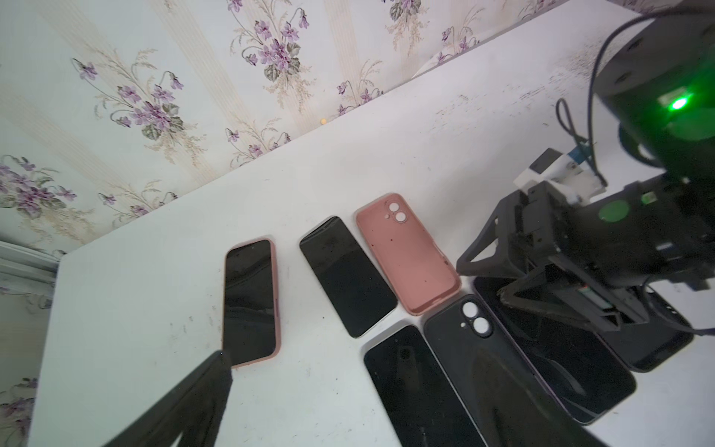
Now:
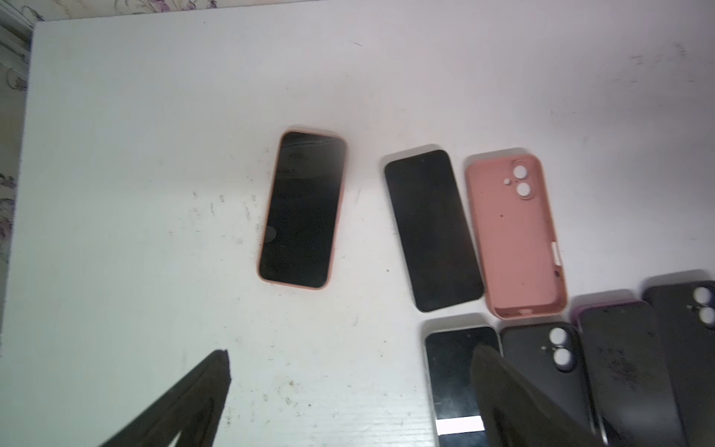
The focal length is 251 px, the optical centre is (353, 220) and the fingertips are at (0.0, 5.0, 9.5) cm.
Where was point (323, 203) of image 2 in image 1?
[261, 287]
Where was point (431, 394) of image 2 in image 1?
[385, 409]
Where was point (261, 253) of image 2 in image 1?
[223, 346]
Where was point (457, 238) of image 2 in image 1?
[364, 271]
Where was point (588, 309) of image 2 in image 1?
[477, 277]
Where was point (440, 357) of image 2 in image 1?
[380, 369]
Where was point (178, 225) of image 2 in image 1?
[160, 353]
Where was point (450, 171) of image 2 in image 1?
[344, 227]
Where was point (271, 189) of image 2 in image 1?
[224, 295]
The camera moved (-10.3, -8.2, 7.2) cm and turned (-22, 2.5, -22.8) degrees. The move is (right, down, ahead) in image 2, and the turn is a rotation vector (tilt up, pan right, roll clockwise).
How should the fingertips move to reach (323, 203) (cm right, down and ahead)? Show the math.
Same point in image 1: (261, 287)
Lens distortion: small
Without the rotation = (261, 287) rotated by (22, -2.5, 22.8) degrees = (249, 148)
Shift in x = 249 - 323 = -74 px
Pixels from centre = 249 - 353 = -104 px
Depth = (focal length * move right - pixels from centre * move ahead) / shift = (251 * (-10.3) - (-104) * 7.2) / (-74) = (-2585.3 - (-748.8)) / (-74) = -1836.5 / (-74) = 24.8 cm
Right of the camera = (x - centre x) * depth / focal length = (323 - 353) * 24.8 / 251 = -3.0 cm
Down from the camera = (y - centre y) * depth / focal length = (203 - 220) * 24.8 / 251 = -1.7 cm
From the fingertips = (right, down, depth) - fingertips = (-3.0, -1.7, 24.8) - (0.0, 5.0, 9.5) = (-3.0, -6.7, 15.3) cm
Between the fingers? no
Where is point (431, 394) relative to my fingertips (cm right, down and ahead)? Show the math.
Same point in image 1: (385, 409)
Lens distortion: small
Without the rotation = (385, 409) rotated by (22, -2.5, 22.8) degrees = (324, 285)
Shift in y = 285 - 394 = -109 px
Pixels from centre = 285 - 220 = 65 px
Depth = (focal length * move down - pixels from centre * move ahead) / shift = (251 * (-8.2) - 65 * 7.2) / (-109) = (-2058.2 - 468) / (-109) = -2526.2 / (-109) = 23.2 cm
Right of the camera ≈ 7.3 cm
Down from the camera ≈ 15.0 cm
From the fingertips = (right, down, depth) - fingertips = (7.3, 15.0, 23.2) - (0.0, 5.0, 9.5) = (7.3, 10.0, 13.7) cm
Between the fingers? no
